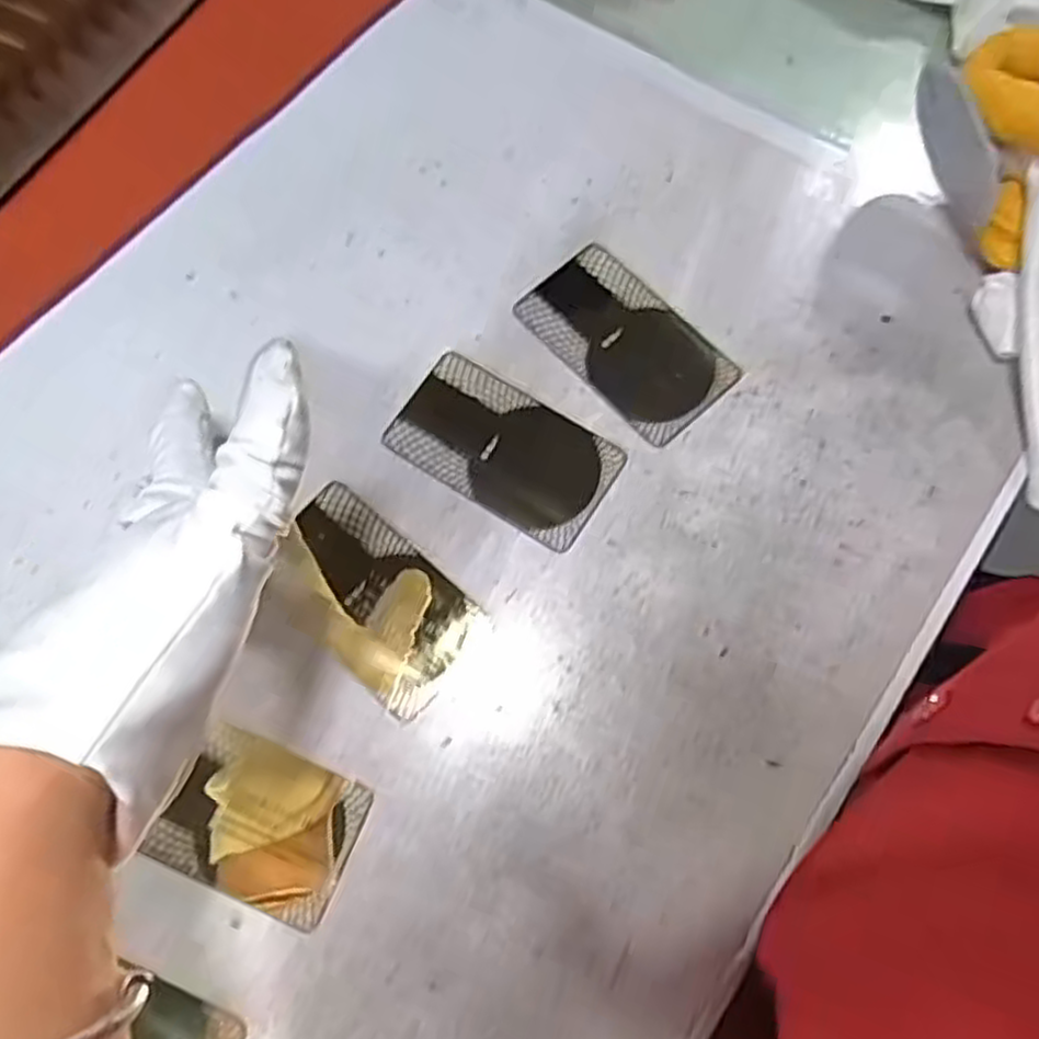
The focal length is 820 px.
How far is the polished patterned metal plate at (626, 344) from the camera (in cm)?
33.4
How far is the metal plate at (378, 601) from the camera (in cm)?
30.5
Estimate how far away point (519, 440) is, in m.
0.321
